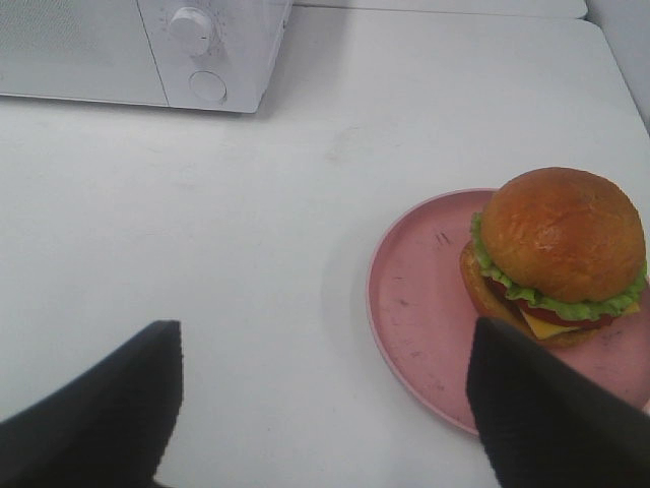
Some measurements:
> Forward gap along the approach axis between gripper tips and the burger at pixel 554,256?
About 161 millimetres.
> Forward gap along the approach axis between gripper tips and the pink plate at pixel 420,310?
About 230 millimetres.
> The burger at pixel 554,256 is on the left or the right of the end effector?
Right.
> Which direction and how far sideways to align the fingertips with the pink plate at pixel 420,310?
Right: 77 millimetres.
